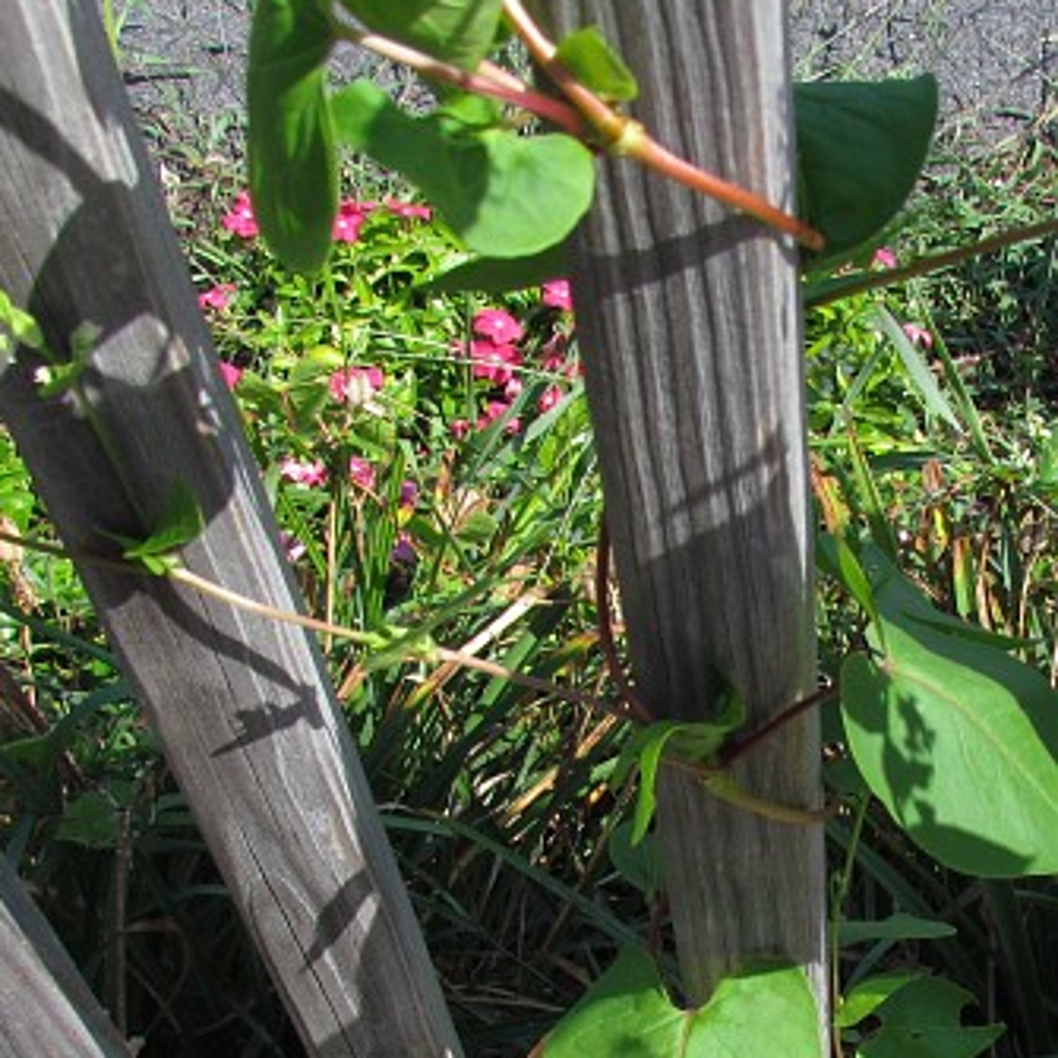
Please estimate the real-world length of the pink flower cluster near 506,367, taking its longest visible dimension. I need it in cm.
about 8.6 cm
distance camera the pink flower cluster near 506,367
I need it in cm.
about 130.5 cm
